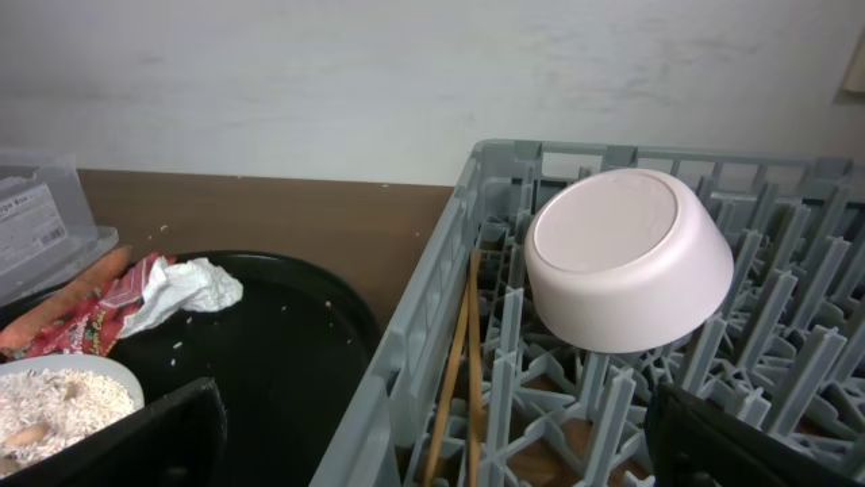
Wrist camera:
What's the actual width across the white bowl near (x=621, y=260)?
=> 10.7cm
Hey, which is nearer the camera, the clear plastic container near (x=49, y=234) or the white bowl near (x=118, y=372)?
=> the white bowl
